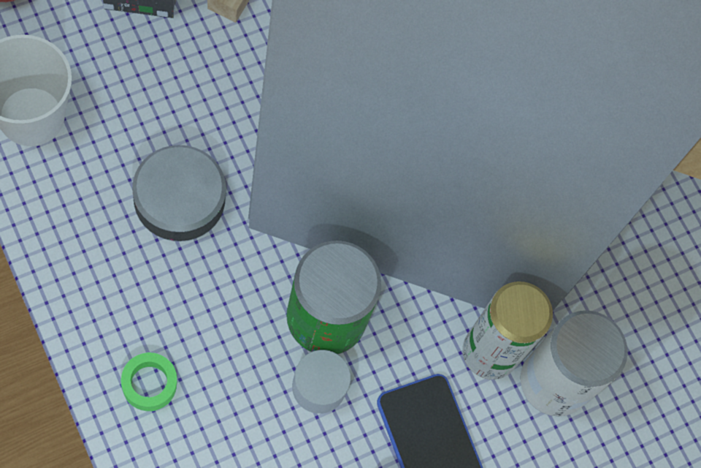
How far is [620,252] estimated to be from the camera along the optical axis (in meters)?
1.316

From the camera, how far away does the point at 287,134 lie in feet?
3.500

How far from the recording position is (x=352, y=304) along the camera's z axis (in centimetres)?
115.3

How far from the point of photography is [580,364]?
1.145 m

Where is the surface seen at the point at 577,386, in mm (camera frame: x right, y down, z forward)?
(190, 127, 1148)

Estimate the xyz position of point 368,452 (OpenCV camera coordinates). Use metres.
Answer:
(0.016, 0.194, 1.224)

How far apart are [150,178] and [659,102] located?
0.547 meters

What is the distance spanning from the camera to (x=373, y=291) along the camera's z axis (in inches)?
45.64

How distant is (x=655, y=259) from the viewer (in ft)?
4.322

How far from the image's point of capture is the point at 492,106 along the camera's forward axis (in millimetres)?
923

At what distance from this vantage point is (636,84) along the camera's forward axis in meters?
0.841

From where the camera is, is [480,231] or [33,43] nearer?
[480,231]

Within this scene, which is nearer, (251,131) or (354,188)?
(354,188)

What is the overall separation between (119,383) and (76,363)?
0.139 ft

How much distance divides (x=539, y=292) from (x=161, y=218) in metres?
0.346

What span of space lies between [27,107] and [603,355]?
579mm

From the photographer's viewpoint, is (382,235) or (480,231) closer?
(480,231)

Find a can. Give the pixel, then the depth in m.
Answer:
(574, 363), 1.144 m
